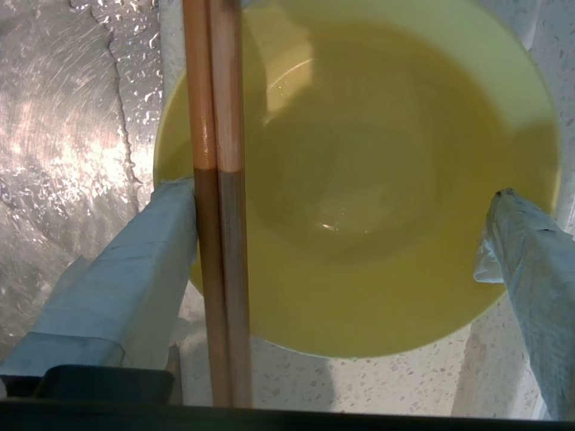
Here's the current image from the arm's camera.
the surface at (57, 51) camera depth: 0.352 m
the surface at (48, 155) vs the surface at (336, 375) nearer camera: the surface at (336, 375)
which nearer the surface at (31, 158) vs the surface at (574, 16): the surface at (574, 16)
